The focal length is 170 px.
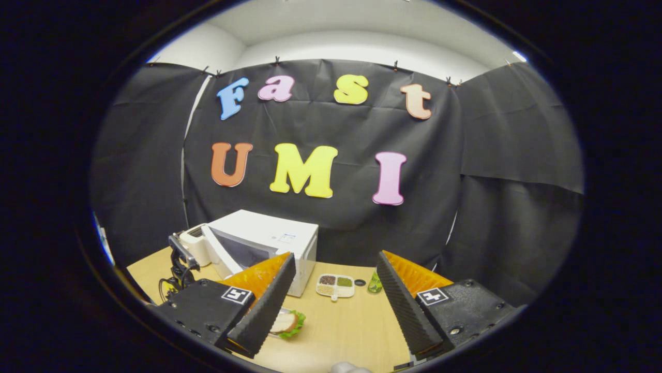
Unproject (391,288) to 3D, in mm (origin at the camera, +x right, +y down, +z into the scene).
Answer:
(42, 82, 95)

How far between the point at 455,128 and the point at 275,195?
1.194 m

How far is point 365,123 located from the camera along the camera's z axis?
0.846m

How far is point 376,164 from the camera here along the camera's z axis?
0.858 metres

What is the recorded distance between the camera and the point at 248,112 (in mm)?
835

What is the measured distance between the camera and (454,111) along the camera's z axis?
2.380 ft

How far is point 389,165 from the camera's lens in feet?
2.763

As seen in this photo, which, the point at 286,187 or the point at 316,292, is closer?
the point at 316,292

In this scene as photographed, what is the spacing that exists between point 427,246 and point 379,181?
0.553 metres

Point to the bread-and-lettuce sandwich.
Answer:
(287, 323)

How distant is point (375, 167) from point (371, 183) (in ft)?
0.321

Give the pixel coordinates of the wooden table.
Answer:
(351, 331)

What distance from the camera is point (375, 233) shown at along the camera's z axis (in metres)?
0.883

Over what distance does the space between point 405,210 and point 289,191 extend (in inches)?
26.21

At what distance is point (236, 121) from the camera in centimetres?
84.4

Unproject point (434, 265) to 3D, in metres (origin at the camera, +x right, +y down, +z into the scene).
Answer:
(0.674, 0.570, 0.846)

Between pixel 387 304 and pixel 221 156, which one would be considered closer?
pixel 387 304

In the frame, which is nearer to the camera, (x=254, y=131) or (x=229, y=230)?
(x=229, y=230)

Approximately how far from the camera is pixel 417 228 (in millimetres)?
846
